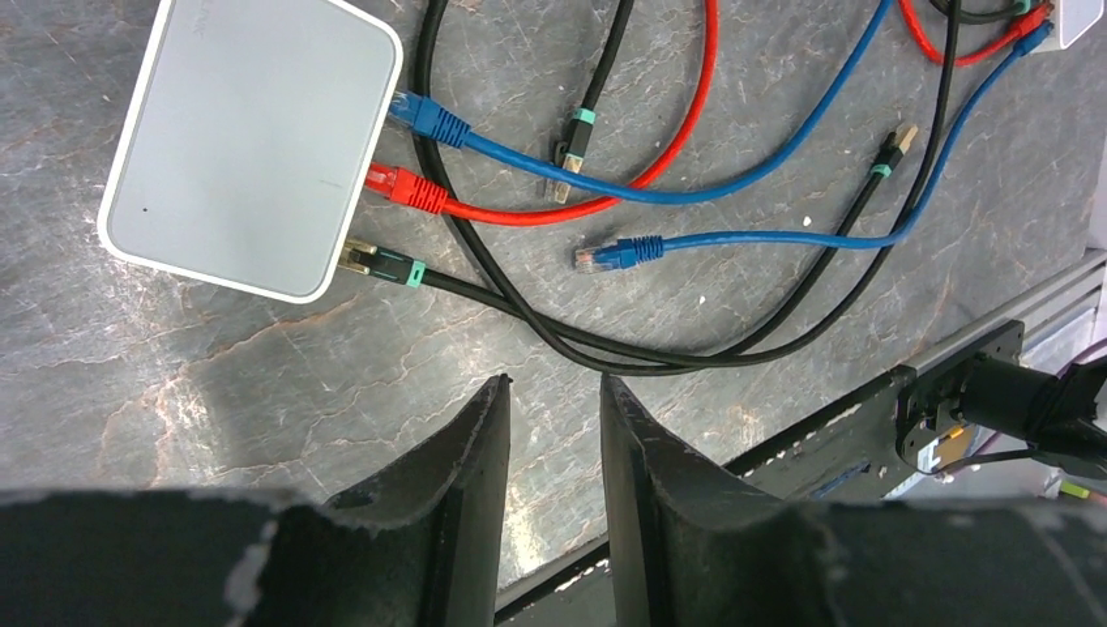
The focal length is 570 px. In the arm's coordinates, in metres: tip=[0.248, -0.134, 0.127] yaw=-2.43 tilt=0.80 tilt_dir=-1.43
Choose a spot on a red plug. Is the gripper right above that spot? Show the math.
Red plug: pixel (397, 183)
Going straight down, the gripper lands at: (425, 301)
Error right in the picture ≈ -0.014 m
Error up in the picture ≈ 0.051 m
Picture right, in the arm's axes = (cos(yaw), sin(yaw)) = (cos(-2.43), sin(-2.43)) = (-0.757, -0.653)
Picture up, in the arm's axes = (-sin(yaw), cos(yaw)) = (0.653, -0.757)
Move = error right * picture right + error up * picture up = -0.014 * (-0.757, -0.653) + 0.051 * (0.653, -0.757) = (0.044, -0.029) m
Target = tip + move = (0.248, -0.134) + (0.044, -0.029) = (0.292, -0.163) m
Length of the move = sqrt(0.044^2 + (-0.029)^2) = 0.053 m
Lined up (within 0.02 m)? 0.053 >= 0.02, so no
